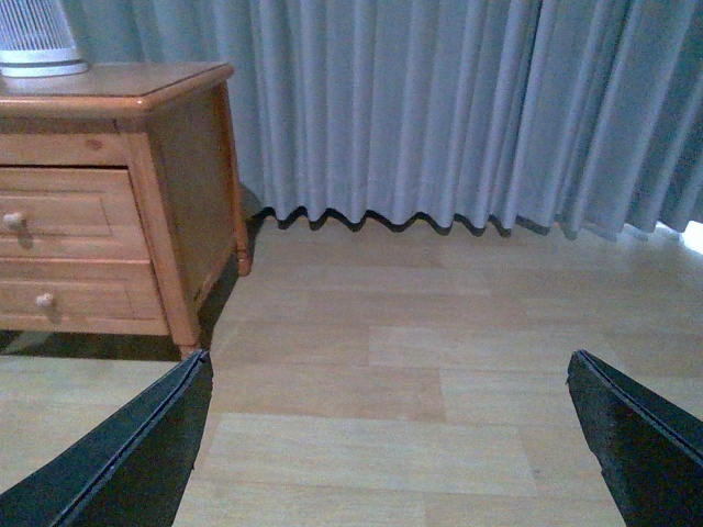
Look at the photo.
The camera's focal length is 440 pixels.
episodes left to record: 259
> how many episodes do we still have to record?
259 episodes
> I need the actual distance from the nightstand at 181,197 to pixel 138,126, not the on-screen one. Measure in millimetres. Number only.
146
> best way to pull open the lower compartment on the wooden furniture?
Grip its round knob, pull straight out
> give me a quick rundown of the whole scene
A wooden cabinet with round knobs stands on the left, with the base of a white ribbed object on top. Blue-grey curtains hang across the back, and the pale wood-plank floor is clear in the middle. Two dark gripper fingers poke in from the lower left and lower right.
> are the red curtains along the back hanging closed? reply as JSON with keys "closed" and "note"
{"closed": true, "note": "the curtains are blue-grey, not red"}
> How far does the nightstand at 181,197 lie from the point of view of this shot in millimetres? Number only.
693
